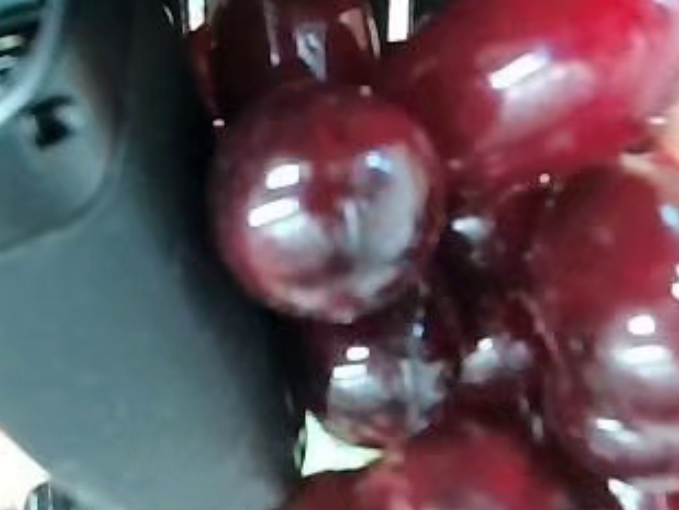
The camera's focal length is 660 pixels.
1. distance camera the spot at x=229, y=473
approximately 7.7 cm
2. distance camera the spot at x=159, y=36
approximately 5.8 cm
3. distance camera the spot at x=260, y=471
approximately 8.0 cm
4. distance camera the spot at x=293, y=442
approximately 8.6 cm
